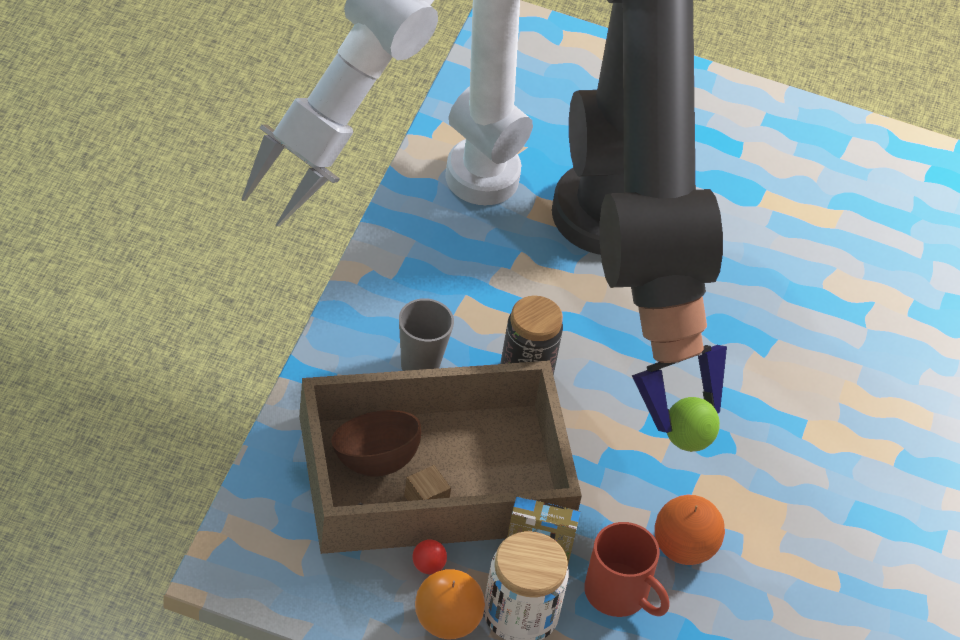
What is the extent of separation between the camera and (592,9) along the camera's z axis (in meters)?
4.714

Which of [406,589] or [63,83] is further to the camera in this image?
[63,83]

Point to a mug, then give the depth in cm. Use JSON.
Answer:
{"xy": [624, 571], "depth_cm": 294.8}

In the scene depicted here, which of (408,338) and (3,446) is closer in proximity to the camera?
(408,338)

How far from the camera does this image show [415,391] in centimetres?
302.8

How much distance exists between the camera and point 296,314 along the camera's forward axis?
4.176m

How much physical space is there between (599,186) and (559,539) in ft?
1.733

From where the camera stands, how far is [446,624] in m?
2.821

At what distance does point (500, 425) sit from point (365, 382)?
0.599ft

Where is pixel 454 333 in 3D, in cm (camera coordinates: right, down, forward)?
(-3.2, 1.7, 315.4)

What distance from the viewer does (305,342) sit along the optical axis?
312.1cm

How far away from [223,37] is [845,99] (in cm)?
113.9

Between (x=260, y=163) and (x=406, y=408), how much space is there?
348 millimetres

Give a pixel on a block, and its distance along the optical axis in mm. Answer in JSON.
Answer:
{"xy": [426, 485], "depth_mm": 2951}

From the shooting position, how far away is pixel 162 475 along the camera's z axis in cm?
394.3

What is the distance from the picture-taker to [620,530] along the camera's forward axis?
2903 mm

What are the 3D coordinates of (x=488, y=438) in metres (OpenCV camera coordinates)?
(0.010, 0.143, 3.052)

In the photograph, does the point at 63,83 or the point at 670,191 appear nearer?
the point at 670,191

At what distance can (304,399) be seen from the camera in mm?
2982
